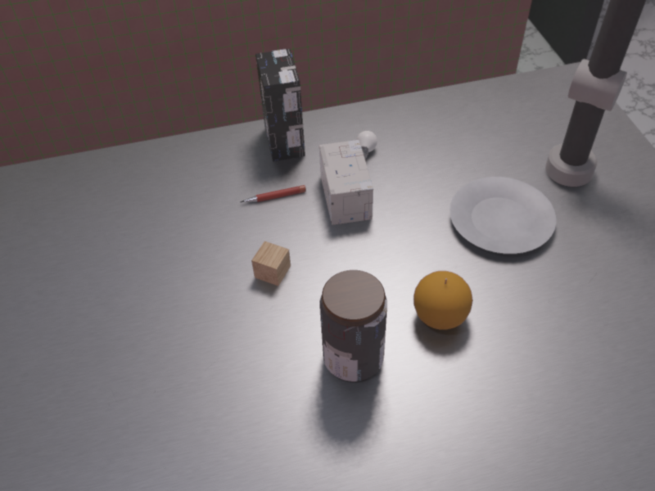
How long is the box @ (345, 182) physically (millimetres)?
136 millimeters.
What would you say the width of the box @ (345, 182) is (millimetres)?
74 millimeters.
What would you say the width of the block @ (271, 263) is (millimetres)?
57 millimeters.
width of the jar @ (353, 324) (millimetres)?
81 millimeters.
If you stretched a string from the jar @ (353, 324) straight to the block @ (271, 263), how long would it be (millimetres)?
232 millimeters.
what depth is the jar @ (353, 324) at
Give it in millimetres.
827 millimeters.
